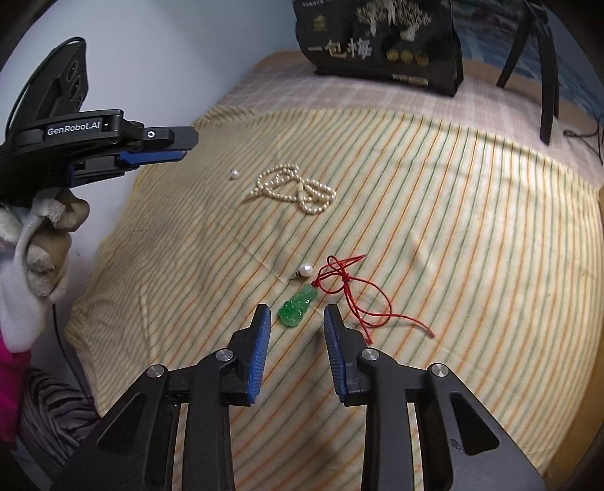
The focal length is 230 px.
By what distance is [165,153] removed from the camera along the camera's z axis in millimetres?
153

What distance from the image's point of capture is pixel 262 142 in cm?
23.5

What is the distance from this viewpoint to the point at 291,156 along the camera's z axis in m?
0.21

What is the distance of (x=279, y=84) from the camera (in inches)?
12.45

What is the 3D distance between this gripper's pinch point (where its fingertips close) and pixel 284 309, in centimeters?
1.8

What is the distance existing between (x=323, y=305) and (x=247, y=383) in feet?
0.26

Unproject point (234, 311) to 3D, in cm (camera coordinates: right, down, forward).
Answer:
(-4.4, 4.3, 15.7)

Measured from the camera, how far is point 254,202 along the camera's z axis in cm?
19.6

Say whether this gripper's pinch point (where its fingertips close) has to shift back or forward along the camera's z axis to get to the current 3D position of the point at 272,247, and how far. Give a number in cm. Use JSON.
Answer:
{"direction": "forward", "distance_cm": 4.0}

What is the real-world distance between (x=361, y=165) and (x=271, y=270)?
0.355ft

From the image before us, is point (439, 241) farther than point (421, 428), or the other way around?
point (439, 241)

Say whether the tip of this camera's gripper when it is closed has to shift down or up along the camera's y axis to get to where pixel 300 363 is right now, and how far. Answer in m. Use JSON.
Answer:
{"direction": "down", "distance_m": 0.030}

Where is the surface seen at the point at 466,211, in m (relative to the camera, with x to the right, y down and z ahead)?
(0.115, -0.027, 0.126)

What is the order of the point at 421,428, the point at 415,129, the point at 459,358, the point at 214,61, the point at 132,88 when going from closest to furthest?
the point at 421,428 → the point at 459,358 → the point at 415,129 → the point at 132,88 → the point at 214,61

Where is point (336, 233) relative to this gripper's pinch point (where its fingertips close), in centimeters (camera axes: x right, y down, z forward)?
(2.6, -4.8, 2.6)

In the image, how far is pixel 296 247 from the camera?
0.531 feet

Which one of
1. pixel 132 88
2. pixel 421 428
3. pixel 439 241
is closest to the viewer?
pixel 421 428

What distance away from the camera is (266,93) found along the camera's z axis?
31.1cm

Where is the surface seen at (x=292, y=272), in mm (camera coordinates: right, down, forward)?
(-3, 14, 155)

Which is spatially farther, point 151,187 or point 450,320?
point 151,187

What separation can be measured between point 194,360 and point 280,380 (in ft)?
0.24

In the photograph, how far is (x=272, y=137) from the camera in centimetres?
23.3

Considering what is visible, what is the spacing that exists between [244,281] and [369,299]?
0.09 meters

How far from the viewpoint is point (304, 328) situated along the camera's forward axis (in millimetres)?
135

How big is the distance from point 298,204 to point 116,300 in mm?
249

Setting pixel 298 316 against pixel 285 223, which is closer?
pixel 298 316

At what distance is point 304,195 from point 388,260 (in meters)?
0.08
